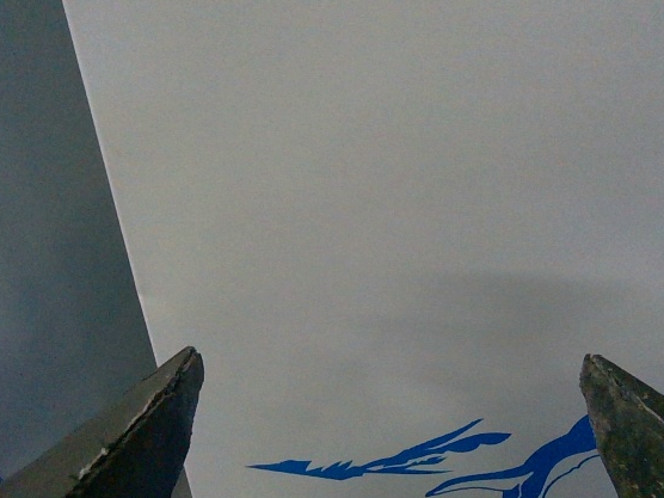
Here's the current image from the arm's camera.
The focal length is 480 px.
depth from camera for point column 31, row 484
(in cm) Roughly is fine.
Answer: 6 cm
What depth does the camera see point column 410, row 240 at? (in cm) Roughly is fine.
Answer: 16 cm
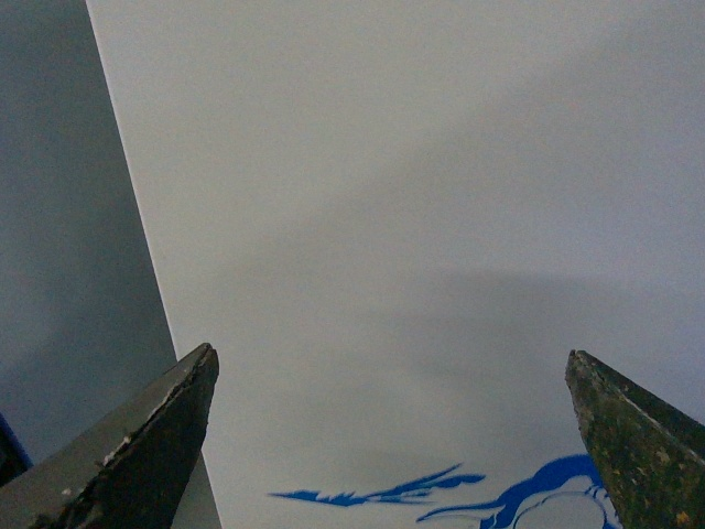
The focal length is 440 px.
depth from camera for point column 199, row 269
(in cm) Roughly is fine.
Answer: 18 cm
What depth does the camera see point column 162, row 391 at? (in cm) Roughly is fine.
Answer: 8 cm
